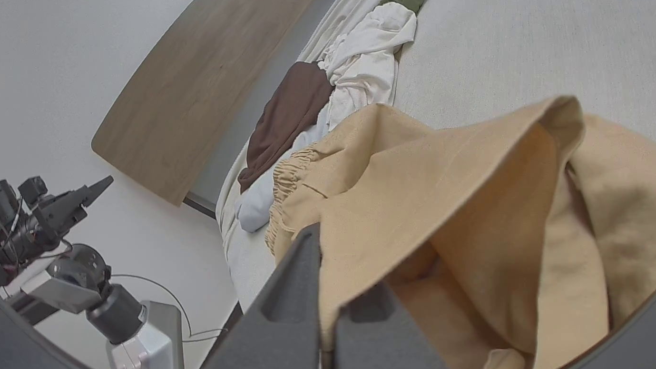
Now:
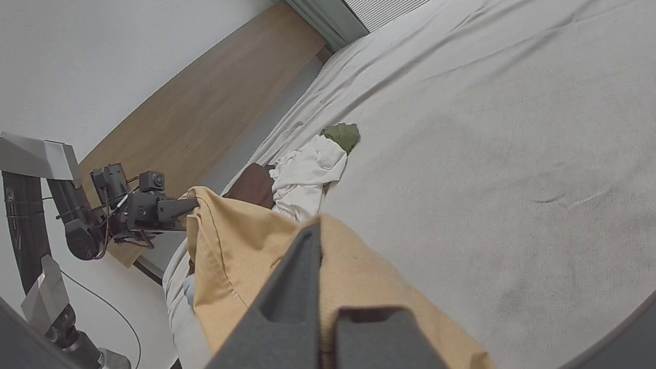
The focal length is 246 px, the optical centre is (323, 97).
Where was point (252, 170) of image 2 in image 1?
[298, 68]
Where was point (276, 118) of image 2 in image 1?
[313, 27]
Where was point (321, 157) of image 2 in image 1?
[384, 21]
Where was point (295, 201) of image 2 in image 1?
[362, 71]
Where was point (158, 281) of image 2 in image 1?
[211, 215]
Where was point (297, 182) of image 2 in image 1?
[359, 52]
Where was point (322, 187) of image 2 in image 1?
[393, 52]
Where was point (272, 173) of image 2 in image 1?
[322, 64]
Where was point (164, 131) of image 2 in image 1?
[195, 56]
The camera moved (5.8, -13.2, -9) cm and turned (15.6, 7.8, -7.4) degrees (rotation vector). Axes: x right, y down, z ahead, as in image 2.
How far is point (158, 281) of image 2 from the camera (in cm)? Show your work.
In image 1: (211, 215)
Lens distortion: too large to triangulate
Depth by eye ≈ 68.2 cm
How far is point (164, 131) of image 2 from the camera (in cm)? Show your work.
In image 1: (195, 56)
Lens distortion: too large to triangulate
Depth by eye ≈ 88.3 cm
